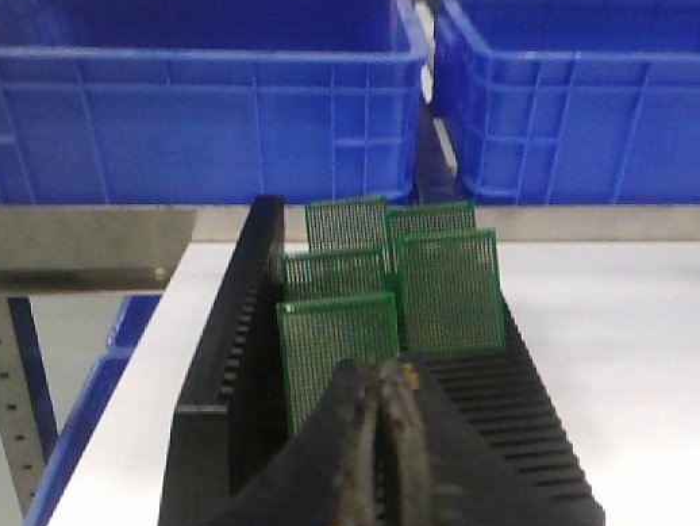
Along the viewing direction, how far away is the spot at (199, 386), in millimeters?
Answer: 258 mm
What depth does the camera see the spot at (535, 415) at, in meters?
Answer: 0.346 m
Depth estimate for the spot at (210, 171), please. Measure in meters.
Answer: 0.593 m
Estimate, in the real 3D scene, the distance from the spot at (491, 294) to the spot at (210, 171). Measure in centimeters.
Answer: 30.2 cm
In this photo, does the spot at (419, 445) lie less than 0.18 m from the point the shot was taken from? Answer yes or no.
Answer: yes
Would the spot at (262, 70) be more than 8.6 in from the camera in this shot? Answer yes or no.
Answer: yes
